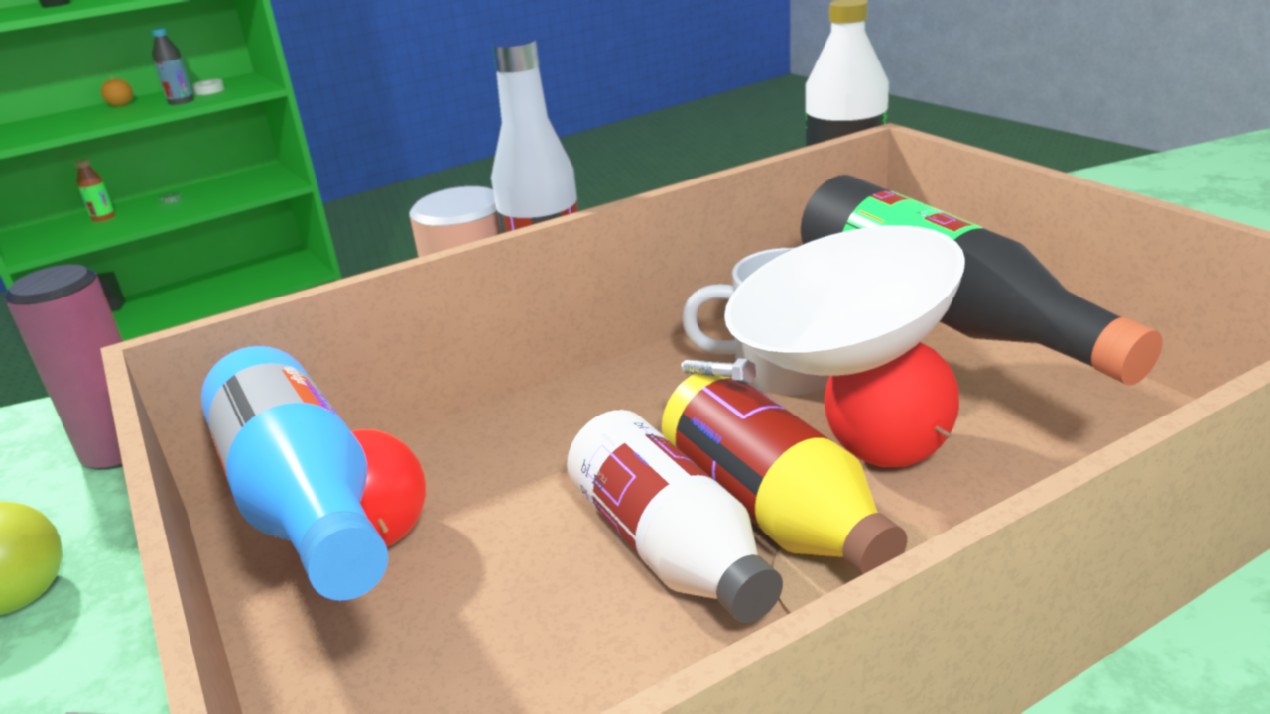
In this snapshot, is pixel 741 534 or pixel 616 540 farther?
pixel 616 540

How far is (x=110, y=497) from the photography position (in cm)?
63.1

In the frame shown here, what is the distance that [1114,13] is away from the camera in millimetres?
3497

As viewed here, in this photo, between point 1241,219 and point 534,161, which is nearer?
point 534,161

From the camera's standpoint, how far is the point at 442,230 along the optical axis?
28.30 inches

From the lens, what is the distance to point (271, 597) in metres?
0.53

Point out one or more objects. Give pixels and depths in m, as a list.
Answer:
- bolt (723, 370): 0.547 m

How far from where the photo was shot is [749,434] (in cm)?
51.8

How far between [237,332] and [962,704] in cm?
44.4

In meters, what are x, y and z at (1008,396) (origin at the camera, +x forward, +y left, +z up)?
(0.638, -0.248, -0.026)

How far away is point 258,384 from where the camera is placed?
1.601ft

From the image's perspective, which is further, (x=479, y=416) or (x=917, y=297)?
(x=479, y=416)

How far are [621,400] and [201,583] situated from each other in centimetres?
29.1

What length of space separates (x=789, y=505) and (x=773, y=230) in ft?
1.08

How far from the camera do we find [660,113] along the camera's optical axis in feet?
14.92

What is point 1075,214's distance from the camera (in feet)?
2.14

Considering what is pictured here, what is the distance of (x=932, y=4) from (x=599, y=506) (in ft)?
13.61

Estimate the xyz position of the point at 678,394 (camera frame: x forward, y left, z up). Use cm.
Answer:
(56.7, -2.5, -2.2)
